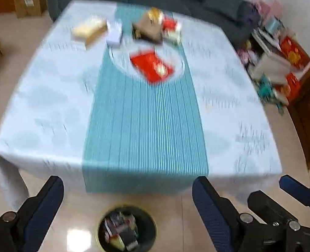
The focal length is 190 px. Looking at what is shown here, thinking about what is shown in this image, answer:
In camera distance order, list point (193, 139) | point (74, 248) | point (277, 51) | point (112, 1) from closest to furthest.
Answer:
point (193, 139) → point (74, 248) → point (112, 1) → point (277, 51)

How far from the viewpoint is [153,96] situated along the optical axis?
407mm

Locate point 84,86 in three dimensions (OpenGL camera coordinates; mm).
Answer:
(-146, 84, -371)

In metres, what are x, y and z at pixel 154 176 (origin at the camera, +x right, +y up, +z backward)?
(0.000, -0.088, -0.326)

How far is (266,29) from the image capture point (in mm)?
1747

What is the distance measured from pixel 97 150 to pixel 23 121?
0.157 metres

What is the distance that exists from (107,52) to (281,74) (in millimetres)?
2070

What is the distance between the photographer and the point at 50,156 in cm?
27.5

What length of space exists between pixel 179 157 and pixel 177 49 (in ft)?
1.149

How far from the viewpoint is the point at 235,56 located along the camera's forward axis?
0.636 metres

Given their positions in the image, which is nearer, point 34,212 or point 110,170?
point 34,212

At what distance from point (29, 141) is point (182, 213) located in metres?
0.879

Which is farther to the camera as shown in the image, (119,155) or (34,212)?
(119,155)

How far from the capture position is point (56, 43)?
0.425 meters

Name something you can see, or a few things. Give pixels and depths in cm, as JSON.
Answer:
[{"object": "table", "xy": [53, 106], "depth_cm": 32.5}, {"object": "teal striped runner", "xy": [145, 130], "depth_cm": 35.4}, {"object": "tan box", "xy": [89, 31], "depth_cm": 42.0}, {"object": "small white box", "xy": [115, 33], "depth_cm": 45.0}, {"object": "pale round plate", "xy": [120, 59], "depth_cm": 44.4}, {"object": "red packet", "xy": [151, 64], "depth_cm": 44.2}]

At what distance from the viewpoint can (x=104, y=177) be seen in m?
0.321

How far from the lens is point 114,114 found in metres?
0.353

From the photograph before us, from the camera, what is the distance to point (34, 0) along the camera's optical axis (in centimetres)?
137.1
